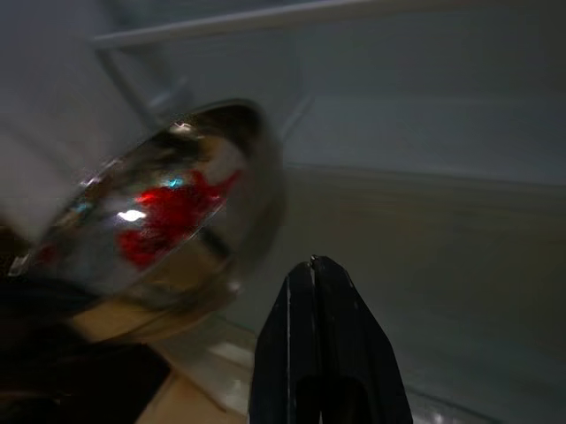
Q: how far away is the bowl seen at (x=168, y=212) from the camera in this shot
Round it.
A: 28 cm
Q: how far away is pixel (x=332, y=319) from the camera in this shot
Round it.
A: 8 cm
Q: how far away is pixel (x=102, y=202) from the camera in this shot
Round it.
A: 27 cm
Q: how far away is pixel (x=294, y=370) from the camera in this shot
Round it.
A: 7 cm
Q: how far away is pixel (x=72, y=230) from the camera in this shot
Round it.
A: 26 cm
